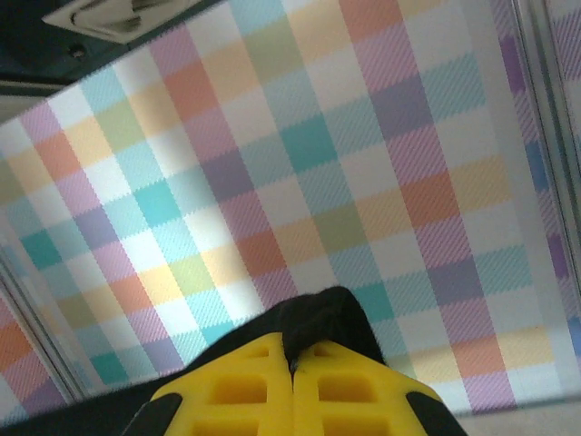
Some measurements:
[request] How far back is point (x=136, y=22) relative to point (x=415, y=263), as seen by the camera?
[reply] From the viewpoint, point (x=136, y=22) is farther than point (x=415, y=263) by approximately 234.3cm.
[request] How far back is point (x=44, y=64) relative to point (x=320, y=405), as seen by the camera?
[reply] From the viewpoint, point (x=44, y=64) is farther than point (x=320, y=405) by approximately 324.1cm.
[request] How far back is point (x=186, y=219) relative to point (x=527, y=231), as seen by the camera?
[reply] From the viewpoint, point (x=186, y=219) is farther than point (x=527, y=231) by approximately 12.1cm.
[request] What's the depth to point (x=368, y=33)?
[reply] Looking through the camera, point (x=368, y=33) is about 59.4cm away.
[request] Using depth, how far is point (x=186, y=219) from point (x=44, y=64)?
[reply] The distance of point (x=186, y=219) from point (x=44, y=64) is about 357.1cm.
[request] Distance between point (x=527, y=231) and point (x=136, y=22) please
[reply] The actual distance between point (x=527, y=231) and point (x=136, y=22) is close to 341.6cm.
